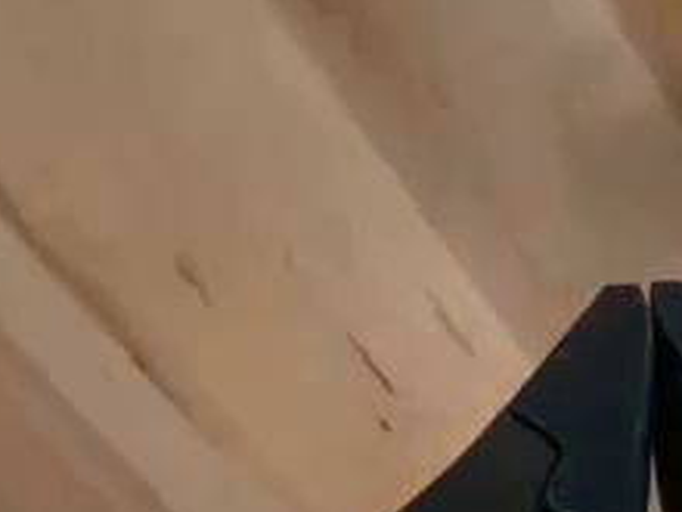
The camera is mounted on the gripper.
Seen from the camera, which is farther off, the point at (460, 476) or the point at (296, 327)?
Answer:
The point at (296, 327) is deeper.
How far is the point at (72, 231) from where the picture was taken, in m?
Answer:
The point at (72, 231) sits about 0.148m away.
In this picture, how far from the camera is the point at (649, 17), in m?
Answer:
Looks like 0.152m.
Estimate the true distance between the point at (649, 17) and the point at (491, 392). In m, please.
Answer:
About 0.066m apart.
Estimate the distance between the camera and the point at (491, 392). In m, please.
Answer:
It's roughly 0.165m from the lens.
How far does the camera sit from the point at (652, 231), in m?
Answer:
That's 0.162m.
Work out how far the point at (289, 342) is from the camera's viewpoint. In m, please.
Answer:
It's roughly 0.158m from the lens.
